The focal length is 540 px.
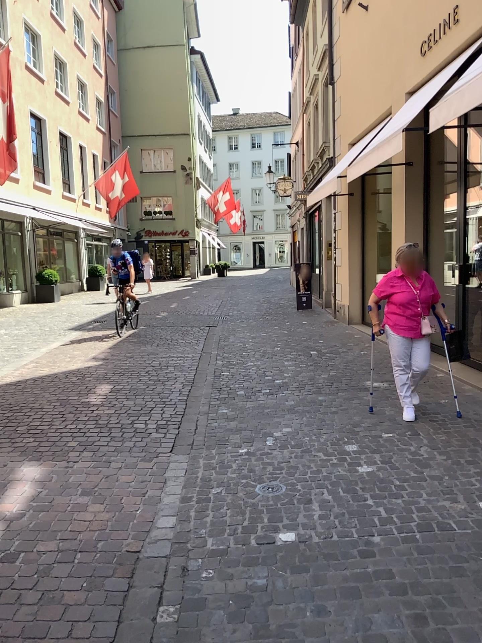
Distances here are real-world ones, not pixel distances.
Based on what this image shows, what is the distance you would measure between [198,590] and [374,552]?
89cm

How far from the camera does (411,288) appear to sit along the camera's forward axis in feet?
15.1

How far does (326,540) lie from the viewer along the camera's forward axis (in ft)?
9.18

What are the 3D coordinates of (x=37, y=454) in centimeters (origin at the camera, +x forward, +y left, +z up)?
(402, 153, -101)

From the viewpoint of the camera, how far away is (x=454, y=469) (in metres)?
3.53

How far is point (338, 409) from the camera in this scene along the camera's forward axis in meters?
4.96

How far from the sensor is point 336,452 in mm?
3965

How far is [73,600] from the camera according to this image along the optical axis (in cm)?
238

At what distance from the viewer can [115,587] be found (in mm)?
2475

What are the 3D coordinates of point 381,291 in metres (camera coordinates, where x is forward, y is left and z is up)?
(4.65, -1.21, 0.25)

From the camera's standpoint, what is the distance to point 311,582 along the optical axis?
2459 millimetres

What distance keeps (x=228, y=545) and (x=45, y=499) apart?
1.26m

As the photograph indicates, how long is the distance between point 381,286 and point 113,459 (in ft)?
8.67

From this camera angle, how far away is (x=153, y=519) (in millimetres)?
3104

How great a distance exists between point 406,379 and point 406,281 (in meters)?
0.85

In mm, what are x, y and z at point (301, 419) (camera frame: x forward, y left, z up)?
(4746, -526, -885)

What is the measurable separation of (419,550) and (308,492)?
2.75 feet

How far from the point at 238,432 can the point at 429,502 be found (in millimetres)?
1798
